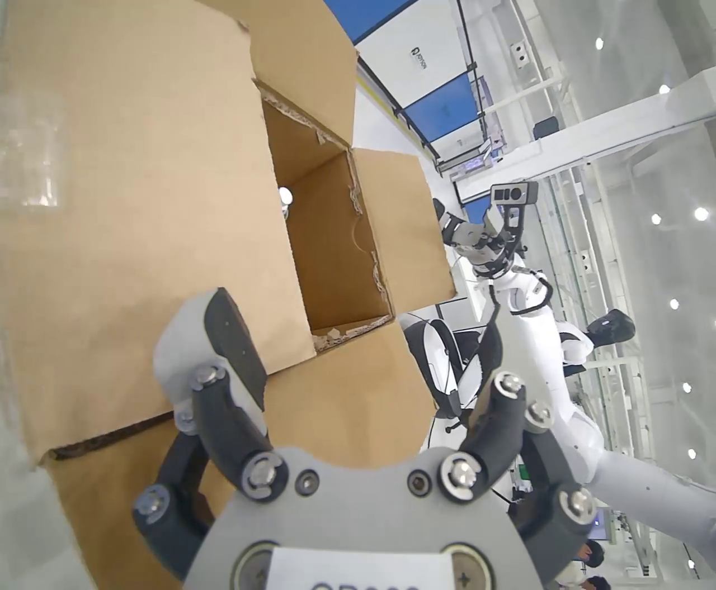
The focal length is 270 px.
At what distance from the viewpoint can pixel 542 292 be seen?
0.46 meters

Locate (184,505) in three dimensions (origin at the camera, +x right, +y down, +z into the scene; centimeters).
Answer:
(-4.8, 5.6, 6.7)

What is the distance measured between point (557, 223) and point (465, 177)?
2434mm

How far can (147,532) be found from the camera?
59 millimetres

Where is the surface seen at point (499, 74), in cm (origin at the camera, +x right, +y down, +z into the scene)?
(250.5, -412.0, 470.6)

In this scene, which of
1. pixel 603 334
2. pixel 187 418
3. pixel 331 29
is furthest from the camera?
pixel 603 334

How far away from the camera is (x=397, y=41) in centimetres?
243.5

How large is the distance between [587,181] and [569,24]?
311.2 centimetres

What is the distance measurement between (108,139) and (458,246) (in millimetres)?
423

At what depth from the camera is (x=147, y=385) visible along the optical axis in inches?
4.20

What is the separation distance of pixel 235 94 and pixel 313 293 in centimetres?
26.7

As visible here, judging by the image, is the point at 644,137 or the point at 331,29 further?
the point at 644,137

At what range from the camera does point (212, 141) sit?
15.1 cm

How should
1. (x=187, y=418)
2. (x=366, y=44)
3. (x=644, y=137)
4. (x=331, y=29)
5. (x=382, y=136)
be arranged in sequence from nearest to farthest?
(x=187, y=418)
(x=331, y=29)
(x=366, y=44)
(x=382, y=136)
(x=644, y=137)

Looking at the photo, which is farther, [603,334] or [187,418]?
[603,334]

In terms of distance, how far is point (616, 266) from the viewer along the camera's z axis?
5.57 metres

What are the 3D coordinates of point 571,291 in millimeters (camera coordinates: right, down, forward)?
(4838, -73, 6085)

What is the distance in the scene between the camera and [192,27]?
0.15 metres

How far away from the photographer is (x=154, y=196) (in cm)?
12.2

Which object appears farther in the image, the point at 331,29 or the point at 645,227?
the point at 645,227

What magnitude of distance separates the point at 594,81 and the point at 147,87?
7515mm

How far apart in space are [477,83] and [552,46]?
3405 mm

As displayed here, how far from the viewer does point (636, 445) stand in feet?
17.19
